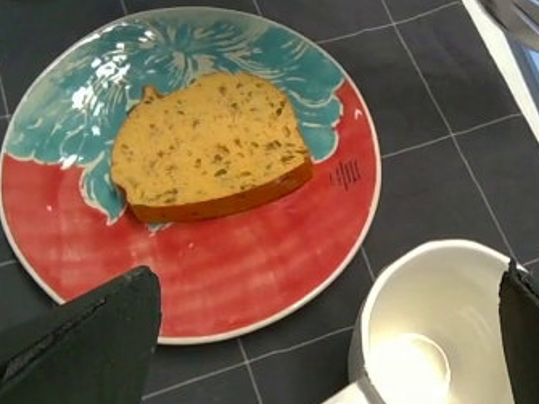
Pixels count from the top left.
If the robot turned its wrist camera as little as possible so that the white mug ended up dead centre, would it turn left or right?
right
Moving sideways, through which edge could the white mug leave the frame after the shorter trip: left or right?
right
